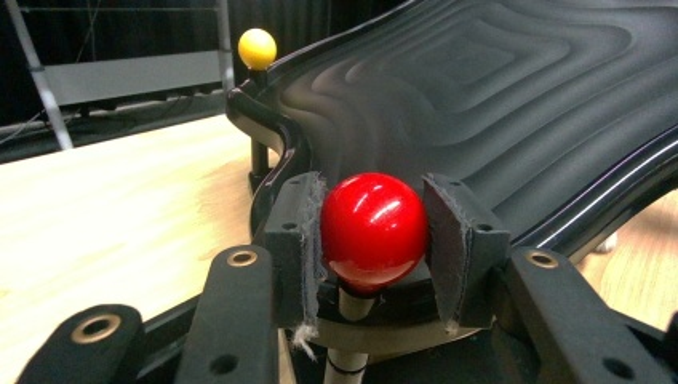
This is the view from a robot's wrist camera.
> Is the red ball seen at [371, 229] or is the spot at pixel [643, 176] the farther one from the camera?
The spot at pixel [643, 176]
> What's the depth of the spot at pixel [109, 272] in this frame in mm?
248 mm
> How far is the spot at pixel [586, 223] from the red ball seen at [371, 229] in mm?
100 mm
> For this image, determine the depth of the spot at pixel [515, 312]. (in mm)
66 mm
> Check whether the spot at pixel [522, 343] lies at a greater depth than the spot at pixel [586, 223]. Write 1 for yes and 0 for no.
0
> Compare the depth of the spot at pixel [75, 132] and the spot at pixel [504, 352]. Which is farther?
The spot at pixel [75, 132]
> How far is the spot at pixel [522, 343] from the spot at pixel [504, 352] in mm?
4 mm
